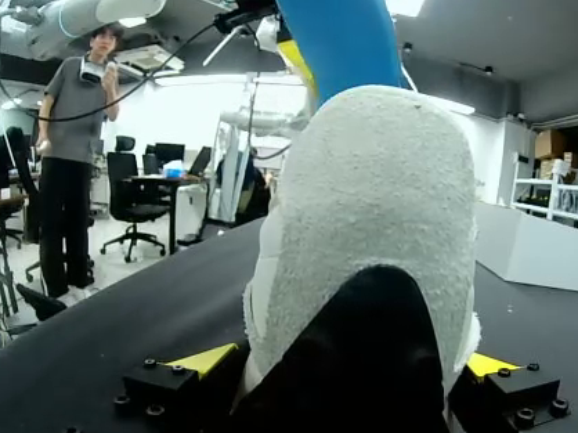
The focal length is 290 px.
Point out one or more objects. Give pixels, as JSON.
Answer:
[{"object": "blue insole", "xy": [335, 13]}]

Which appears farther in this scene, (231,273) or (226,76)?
(226,76)

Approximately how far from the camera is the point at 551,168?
9.714ft

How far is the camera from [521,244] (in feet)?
0.98

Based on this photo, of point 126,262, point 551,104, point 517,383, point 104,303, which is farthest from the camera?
point 551,104

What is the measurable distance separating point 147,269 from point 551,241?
1.631 ft

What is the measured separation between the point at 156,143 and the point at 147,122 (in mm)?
691

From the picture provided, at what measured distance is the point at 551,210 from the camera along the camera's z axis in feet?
8.97

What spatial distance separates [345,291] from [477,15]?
13.770 ft

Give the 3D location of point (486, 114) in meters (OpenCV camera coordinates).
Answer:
(3.234, -1.881, 3.959)

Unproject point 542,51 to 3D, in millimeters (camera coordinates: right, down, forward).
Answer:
(3284, -2496, 2413)

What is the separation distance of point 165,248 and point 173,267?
2707 millimetres

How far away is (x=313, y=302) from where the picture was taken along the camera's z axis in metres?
0.07

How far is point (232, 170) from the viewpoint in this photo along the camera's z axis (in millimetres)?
2157

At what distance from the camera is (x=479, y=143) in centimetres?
409.3

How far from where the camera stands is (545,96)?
9.960ft

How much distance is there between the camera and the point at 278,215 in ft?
0.27

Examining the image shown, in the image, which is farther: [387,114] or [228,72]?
[228,72]
